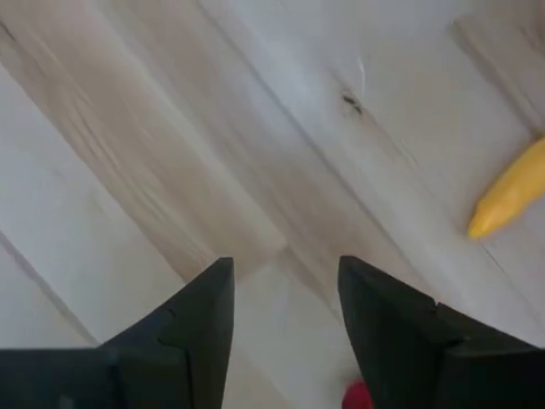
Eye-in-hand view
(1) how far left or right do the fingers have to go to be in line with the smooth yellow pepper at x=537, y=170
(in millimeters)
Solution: Close to 105 millimeters right.
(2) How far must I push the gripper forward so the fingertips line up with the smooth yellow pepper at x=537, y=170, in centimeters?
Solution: 4.9 centimeters forward.
